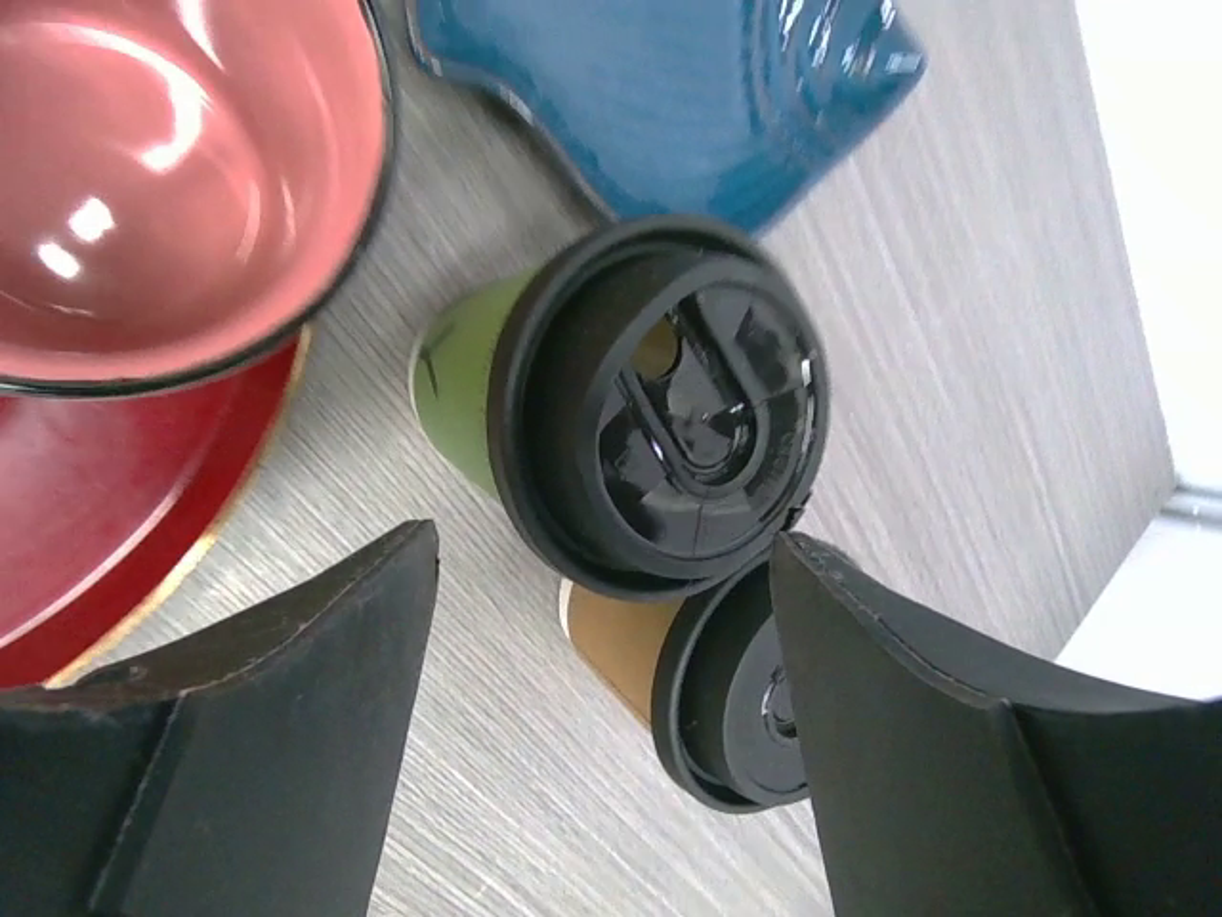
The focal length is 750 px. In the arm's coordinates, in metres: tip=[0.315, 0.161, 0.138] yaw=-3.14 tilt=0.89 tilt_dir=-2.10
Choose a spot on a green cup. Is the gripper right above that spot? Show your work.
Green cup: pixel (631, 390)
Spot straight below the gripper: (584, 541)
Offset right in the image ~ 0.009 m
Offset up in the image ~ 0.031 m
Image right, in the arm's axes = (cos(yaw), sin(yaw)) = (cos(-3.14), sin(-3.14)) = (-1.000, -0.002)
Image up, in the arm's axes = (-sin(yaw), cos(yaw)) = (0.002, -1.000)
Move = offset right * image right + offset up * image up = 0.009 * (-1.000, -0.002) + 0.031 * (0.002, -1.000) = (-0.009, -0.031) m
New position = tip + move = (0.315, 0.161) + (-0.009, -0.031) = (0.306, 0.130) m
Distance to move = sqrt((-0.009)**2 + (-0.031)**2) = 0.032 m
Lined up (within 0.02 m)? 0.032 >= 0.02, so no
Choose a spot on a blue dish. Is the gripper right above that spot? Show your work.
Blue dish: pixel (680, 106)
Spot straight below the gripper: (584, 541)
Offset right in the image ~ 0.095 m
Offset up in the image ~ 0.127 m
Image right, in the arm's axes = (cos(yaw), sin(yaw)) = (cos(-3.14), sin(-3.14)) = (-1.000, -0.002)
Image up, in the arm's axes = (-sin(yaw), cos(yaw)) = (0.002, -1.000)
Move = offset right * image right + offset up * image up = 0.095 * (-1.000, -0.002) + 0.127 * (0.002, -1.000) = (-0.095, -0.127) m
New position = tip + move = (0.315, 0.161) + (-0.095, -0.127) = (0.220, 0.034) m
Distance to move = sqrt((-0.095)**2 + (-0.127)**2) = 0.159 m
Lined up (within 0.02 m)? 0.159 >= 0.02, so no
